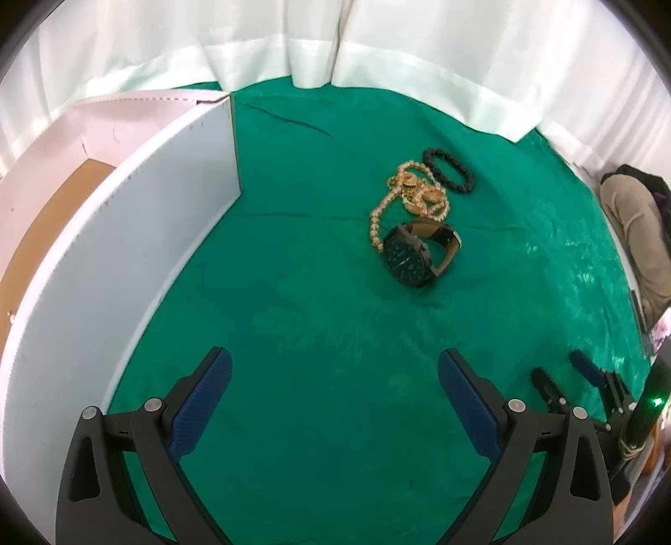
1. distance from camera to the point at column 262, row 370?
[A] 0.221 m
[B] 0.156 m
B
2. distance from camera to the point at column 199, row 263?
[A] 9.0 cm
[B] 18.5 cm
B
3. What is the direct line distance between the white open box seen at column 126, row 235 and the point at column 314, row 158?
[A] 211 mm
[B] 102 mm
A
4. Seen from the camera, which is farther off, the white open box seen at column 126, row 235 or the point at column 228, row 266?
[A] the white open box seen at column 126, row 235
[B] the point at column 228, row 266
B
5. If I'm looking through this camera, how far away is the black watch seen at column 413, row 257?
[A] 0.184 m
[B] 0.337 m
A
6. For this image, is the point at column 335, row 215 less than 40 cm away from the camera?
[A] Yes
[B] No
A
